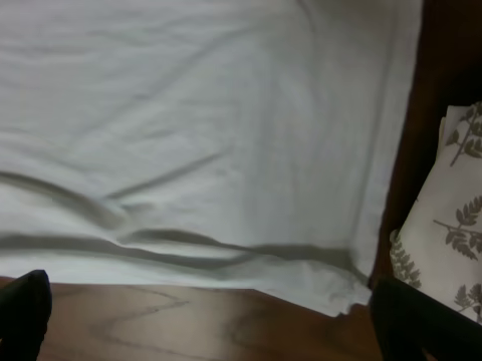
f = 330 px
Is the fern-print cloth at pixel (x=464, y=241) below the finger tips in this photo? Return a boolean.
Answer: False.
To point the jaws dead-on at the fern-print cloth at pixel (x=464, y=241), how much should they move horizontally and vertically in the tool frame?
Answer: Go 19.7 centimeters right and 7.7 centimeters down.
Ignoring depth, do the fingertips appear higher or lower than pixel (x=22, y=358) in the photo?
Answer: In the photo, the fingertips appear higher than pixel (x=22, y=358).
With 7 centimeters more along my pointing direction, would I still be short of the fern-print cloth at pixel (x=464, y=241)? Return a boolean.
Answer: true
